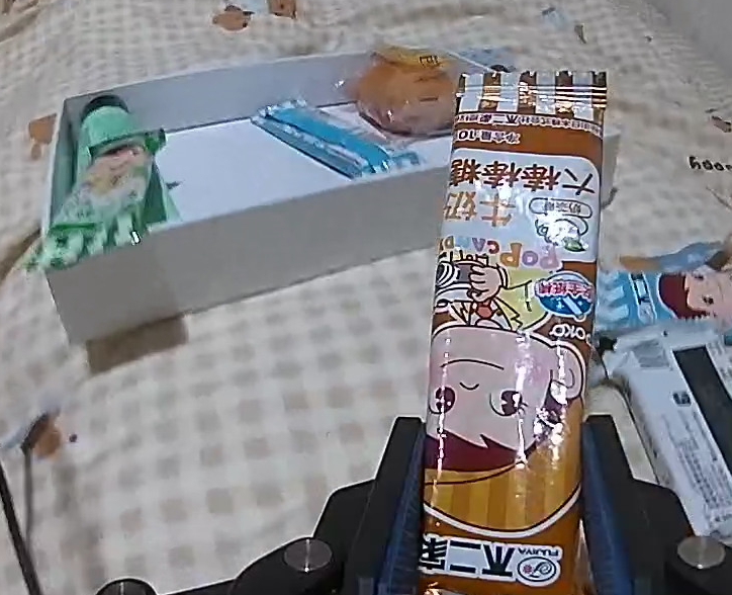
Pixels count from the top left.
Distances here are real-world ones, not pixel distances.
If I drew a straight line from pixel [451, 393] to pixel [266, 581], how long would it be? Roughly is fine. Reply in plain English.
The distance from pixel [451, 393] to pixel [266, 581] is 0.05 meters.
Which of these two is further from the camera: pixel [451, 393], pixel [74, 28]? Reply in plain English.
Looking at pixel [451, 393] and pixel [74, 28], the one further back is pixel [74, 28].
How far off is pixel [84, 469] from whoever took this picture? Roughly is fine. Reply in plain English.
The range from the camera to pixel [84, 469] is 0.19 meters.
